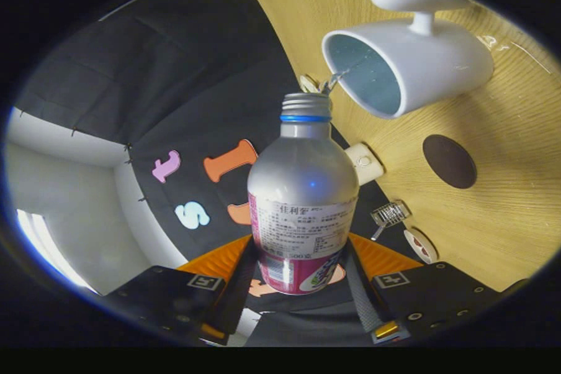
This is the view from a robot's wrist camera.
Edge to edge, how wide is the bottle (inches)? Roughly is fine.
2 inches
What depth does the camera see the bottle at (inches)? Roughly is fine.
4 inches
